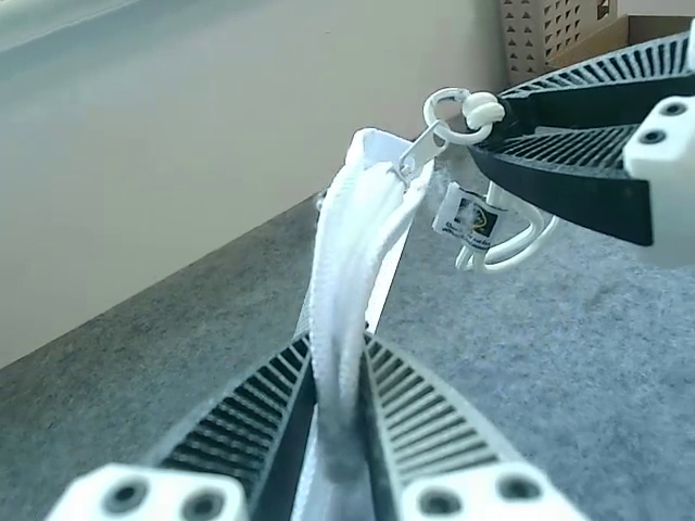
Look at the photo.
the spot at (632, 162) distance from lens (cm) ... 12.1
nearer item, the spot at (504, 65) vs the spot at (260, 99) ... spot at (260, 99)
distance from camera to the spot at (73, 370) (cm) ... 42.4
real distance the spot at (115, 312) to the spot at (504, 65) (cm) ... 53.1
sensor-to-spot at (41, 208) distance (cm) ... 43.8
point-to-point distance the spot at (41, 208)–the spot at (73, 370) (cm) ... 14.6
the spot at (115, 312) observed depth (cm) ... 48.3
